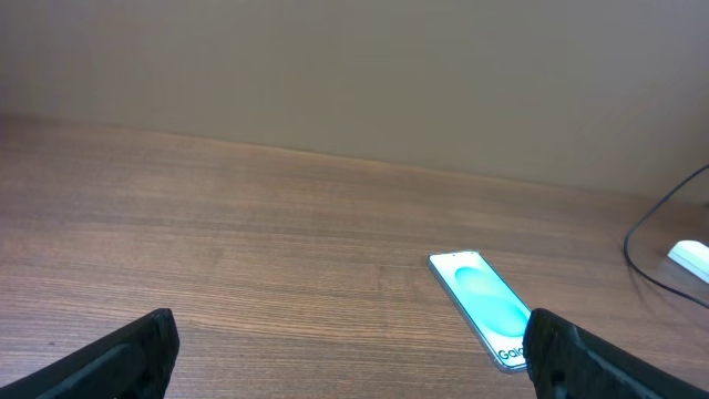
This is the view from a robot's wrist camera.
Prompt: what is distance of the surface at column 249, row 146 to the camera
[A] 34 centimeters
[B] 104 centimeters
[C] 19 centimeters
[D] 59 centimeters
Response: D

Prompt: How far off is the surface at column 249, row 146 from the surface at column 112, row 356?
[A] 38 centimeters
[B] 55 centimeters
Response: B

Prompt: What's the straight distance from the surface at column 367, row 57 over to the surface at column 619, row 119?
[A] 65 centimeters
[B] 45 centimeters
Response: B

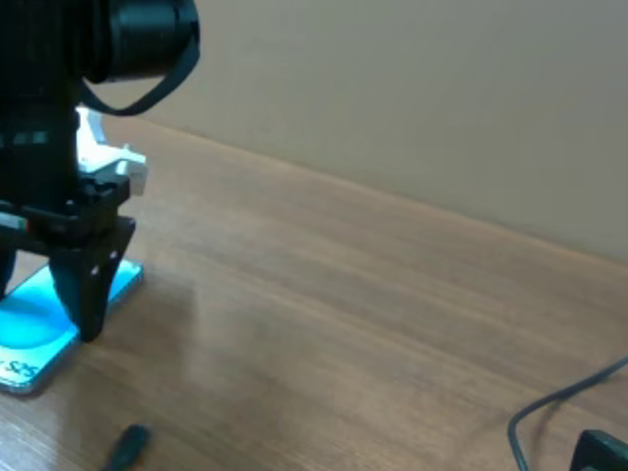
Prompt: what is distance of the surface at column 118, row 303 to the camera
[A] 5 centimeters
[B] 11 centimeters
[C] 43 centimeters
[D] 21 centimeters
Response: C

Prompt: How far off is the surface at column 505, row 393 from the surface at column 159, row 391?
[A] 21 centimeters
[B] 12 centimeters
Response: A

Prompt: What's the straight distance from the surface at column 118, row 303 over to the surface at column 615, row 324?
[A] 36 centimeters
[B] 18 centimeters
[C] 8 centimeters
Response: A

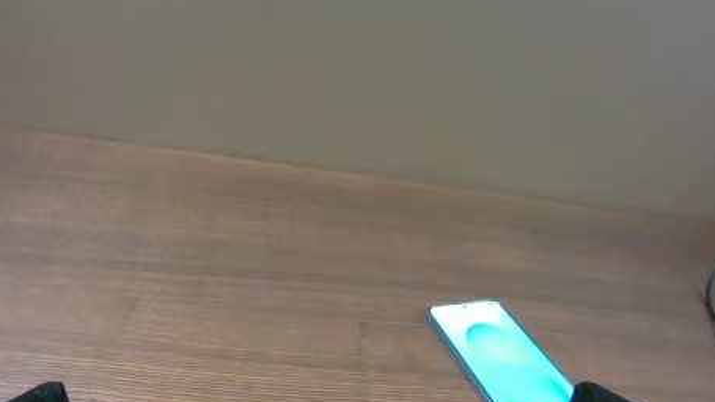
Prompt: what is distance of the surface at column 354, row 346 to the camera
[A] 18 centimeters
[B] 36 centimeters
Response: B

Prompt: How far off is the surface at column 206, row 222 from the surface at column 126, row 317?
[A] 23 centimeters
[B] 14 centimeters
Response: B

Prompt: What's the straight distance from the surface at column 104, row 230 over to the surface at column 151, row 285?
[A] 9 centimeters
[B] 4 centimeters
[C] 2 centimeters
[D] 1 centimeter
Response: A

